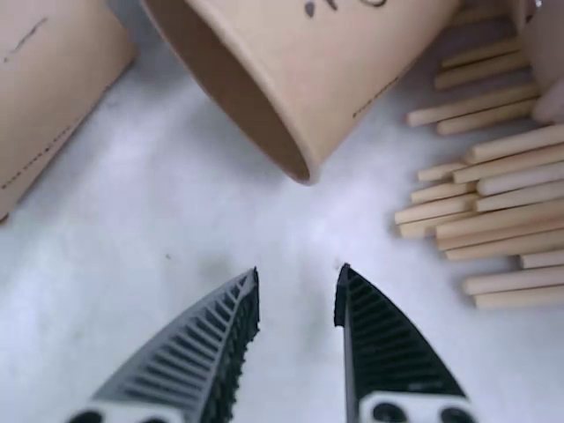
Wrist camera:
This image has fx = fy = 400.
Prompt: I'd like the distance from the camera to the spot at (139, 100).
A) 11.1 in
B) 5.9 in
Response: B)

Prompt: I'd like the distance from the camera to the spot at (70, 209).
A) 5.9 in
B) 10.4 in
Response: A)

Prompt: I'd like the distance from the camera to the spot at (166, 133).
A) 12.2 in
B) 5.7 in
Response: B)

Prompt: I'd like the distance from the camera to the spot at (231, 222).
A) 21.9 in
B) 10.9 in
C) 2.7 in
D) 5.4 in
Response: D)

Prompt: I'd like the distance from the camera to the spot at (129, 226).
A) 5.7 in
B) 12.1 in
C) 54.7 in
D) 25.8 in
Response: A)

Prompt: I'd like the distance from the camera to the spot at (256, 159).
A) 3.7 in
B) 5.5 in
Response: B)

